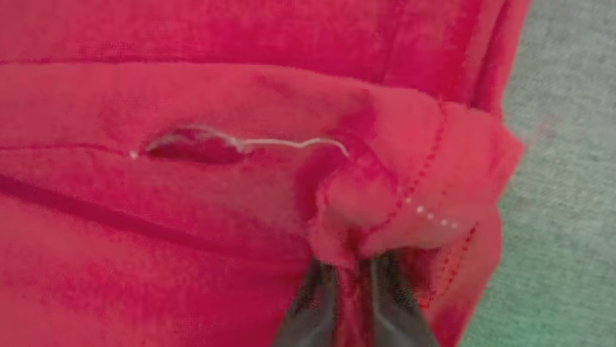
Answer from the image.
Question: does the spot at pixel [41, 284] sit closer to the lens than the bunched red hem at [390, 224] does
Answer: no

